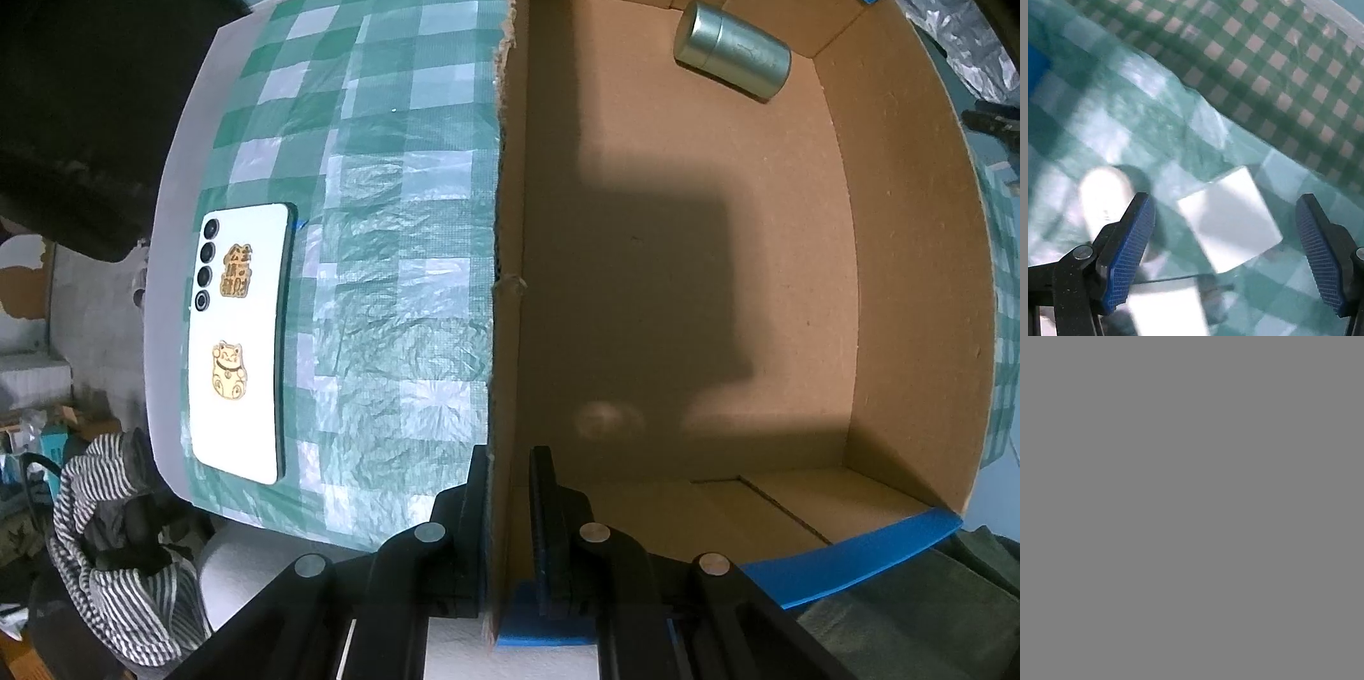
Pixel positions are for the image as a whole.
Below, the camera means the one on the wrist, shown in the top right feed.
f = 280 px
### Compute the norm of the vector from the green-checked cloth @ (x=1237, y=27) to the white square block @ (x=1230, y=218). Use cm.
Estimated: 46.8 centimetres.

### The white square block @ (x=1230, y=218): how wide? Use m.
0.050 metres, roughly.

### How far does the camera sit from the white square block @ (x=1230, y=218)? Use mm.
Approximately 169 millimetres.

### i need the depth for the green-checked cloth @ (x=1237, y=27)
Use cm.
Estimated at 55.2 centimetres.

